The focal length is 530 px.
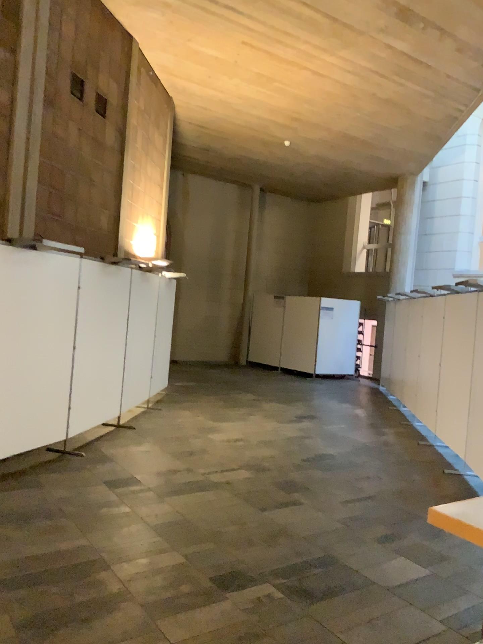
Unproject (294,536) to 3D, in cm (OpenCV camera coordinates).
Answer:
(37, 152, 368)

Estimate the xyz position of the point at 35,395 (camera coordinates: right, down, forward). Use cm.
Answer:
(-184, 72, 479)

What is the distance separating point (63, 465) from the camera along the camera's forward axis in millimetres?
4664

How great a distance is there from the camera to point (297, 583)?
3082mm

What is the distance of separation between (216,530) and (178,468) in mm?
1261

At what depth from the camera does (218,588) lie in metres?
2.96

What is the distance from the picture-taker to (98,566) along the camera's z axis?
3.07 metres

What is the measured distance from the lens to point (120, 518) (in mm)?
3719

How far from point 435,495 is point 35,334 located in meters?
3.80

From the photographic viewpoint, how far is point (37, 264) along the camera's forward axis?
4.80 m

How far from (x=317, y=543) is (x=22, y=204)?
3.78 metres

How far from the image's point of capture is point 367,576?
322 centimetres

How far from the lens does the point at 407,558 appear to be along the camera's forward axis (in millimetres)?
3469

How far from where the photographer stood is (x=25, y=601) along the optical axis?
2688mm

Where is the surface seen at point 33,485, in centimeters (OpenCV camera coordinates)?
(-162, 133, 417)
